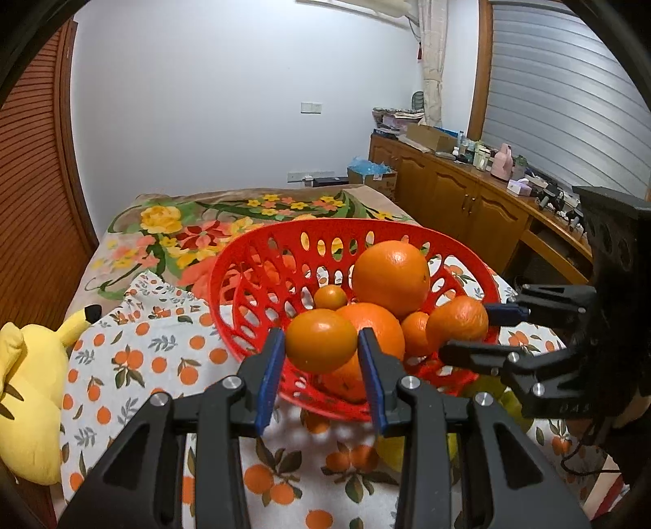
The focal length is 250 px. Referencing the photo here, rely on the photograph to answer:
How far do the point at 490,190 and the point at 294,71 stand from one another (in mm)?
1593

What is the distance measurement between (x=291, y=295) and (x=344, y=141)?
2068 mm

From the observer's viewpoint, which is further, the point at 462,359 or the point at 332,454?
the point at 332,454

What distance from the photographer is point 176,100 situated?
124.6 centimetres

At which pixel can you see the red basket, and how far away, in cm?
(244, 322), 19.4 cm

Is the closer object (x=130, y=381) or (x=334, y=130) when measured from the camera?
(x=130, y=381)

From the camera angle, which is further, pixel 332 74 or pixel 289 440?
pixel 332 74

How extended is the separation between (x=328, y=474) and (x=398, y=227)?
0.878ft

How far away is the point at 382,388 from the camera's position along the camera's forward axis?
0.250ft

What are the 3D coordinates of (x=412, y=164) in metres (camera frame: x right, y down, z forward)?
(0.651, -0.777, 1.635)

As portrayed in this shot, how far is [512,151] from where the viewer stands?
4.002 feet

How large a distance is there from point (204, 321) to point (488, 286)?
303mm

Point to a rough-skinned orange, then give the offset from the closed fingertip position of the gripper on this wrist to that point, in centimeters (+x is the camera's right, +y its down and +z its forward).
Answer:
[458, 318], offset (8.4, -0.5, 0.7)

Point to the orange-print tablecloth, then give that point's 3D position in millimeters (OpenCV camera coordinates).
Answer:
(134, 366), at (-206, 106, 200)

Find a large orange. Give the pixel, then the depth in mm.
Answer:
(391, 277), 216 mm

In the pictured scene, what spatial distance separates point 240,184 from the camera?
1.893 meters

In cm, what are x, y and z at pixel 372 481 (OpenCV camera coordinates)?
(4.0, 17.1, 14.5)

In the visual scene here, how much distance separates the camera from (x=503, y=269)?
44.48 inches

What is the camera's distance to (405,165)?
1.704m

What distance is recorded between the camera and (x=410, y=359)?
9.10 inches

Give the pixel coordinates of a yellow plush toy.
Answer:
(29,391)

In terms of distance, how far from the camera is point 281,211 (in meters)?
1.097
